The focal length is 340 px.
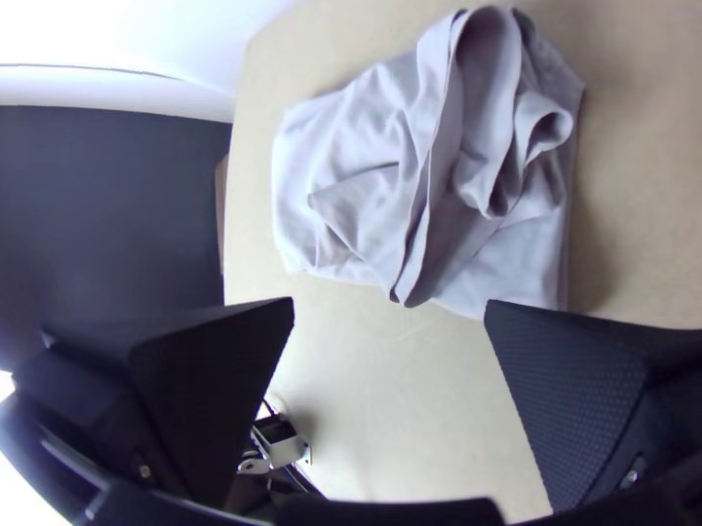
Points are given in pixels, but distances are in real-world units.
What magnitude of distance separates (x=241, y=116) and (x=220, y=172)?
998mm

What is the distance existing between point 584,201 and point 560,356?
14.5 cm

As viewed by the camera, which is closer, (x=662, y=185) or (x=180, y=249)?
(x=662, y=185)

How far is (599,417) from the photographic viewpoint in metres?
0.049

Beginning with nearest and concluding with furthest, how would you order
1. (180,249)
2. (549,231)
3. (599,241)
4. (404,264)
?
(599,241), (549,231), (404,264), (180,249)

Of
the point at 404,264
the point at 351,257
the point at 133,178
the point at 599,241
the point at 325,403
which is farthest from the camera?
the point at 133,178

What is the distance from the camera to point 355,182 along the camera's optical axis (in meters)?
0.254

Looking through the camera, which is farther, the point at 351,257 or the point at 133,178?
the point at 133,178

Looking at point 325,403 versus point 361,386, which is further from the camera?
point 325,403

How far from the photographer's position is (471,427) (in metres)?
0.241

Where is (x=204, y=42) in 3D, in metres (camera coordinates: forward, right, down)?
(0.526, -0.317, -0.432)

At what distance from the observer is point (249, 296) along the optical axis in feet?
1.775

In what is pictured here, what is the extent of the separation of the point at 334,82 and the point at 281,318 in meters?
0.309

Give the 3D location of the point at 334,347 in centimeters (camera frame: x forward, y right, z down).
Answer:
(36.8, -1.9, 9.5)

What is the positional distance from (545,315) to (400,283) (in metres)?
0.162

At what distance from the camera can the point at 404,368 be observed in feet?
0.955

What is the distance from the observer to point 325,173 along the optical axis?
277 millimetres

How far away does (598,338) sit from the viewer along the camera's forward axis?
0.052 metres

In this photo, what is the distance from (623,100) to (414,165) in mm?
144

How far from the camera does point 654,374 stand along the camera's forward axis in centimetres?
3.6

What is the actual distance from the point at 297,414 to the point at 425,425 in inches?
9.72

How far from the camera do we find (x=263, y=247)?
0.481 meters

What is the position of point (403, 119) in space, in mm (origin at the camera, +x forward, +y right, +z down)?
(208, 34, -96)
